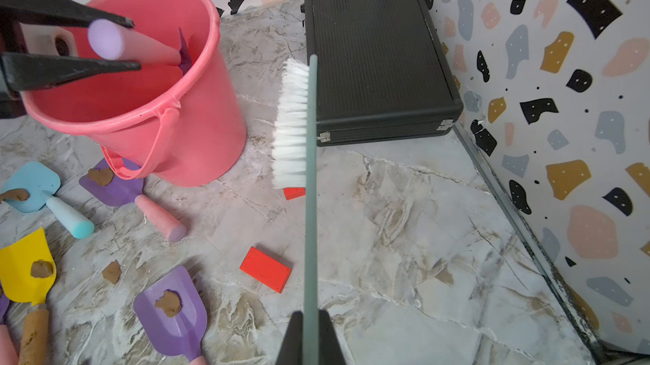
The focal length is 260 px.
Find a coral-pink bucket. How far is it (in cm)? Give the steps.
Location: (196, 142)
Edges: (107, 159), (214, 7)
Span in the image = √((214 - 107)² + (159 - 7)²) = 186 px
True span ≈ 22.2 cm
Depth = focal length × true span / span in the image = 260 × 22.2 / 186 = 31.0 cm
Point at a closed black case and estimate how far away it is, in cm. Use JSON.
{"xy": [377, 51], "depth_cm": 39.1}
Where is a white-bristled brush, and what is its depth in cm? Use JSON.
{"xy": [292, 122], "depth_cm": 12.1}
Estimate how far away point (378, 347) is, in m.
0.288
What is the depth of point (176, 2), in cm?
32.1
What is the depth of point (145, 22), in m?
0.338
